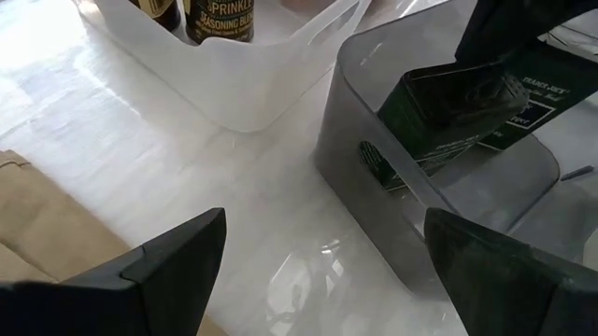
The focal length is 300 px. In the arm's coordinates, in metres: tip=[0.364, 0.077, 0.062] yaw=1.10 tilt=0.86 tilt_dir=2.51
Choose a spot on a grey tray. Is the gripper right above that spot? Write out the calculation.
Grey tray: at (374, 140)
Spot straight below the gripper: (296, 263)
Offset right in the picture ≈ 0.021 m
Offset up in the picture ≈ 0.036 m
Picture right, in the arm's axes = (cos(yaw), sin(yaw)) = (cos(1.10), sin(1.10)) = (0.454, 0.891)
Picture up, in the arm's axes = (-sin(yaw), cos(yaw)) = (-0.891, 0.454)
Move = offset right × picture right + offset up × picture up = 0.021 × (0.454, 0.891) + 0.036 × (-0.891, 0.454) = (-0.023, 0.035) m
Target = tip + move = (0.364, 0.077) + (-0.023, 0.035) = (0.341, 0.112) m
Distance to move = √((-0.023)² + 0.035²) = 0.042 m
Lined up (within 0.02 m)? 0.042 ≥ 0.02, so no
